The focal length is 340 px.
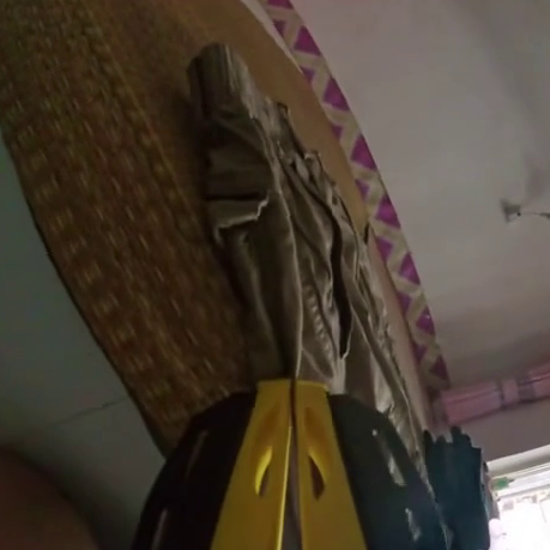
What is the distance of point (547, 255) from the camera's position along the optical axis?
221.5 centimetres

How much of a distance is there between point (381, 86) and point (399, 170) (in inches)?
24.34

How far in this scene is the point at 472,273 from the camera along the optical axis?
2.444m

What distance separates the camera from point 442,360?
2.689 metres

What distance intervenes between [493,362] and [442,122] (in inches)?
79.97

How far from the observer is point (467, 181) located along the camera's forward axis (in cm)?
226.1

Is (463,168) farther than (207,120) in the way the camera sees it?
Yes

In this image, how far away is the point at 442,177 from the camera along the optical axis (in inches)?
90.70

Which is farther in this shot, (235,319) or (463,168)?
(463,168)

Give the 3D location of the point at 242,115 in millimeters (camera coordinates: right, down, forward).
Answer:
(-45, -217, 448)

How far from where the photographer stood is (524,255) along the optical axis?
7.478 ft

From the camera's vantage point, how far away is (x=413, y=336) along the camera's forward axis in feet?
8.808

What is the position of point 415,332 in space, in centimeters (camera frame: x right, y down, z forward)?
(117.7, 44.0, 267.6)

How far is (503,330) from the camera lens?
8.132ft

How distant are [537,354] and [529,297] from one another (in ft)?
1.882

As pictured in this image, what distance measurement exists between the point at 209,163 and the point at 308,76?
2222mm

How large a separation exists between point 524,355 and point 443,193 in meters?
1.607

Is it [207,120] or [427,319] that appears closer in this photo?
[207,120]

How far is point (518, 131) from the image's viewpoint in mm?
2030

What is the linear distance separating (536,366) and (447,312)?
3.499ft

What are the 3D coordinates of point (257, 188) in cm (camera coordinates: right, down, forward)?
(-2.2, -10.7, 42.2)
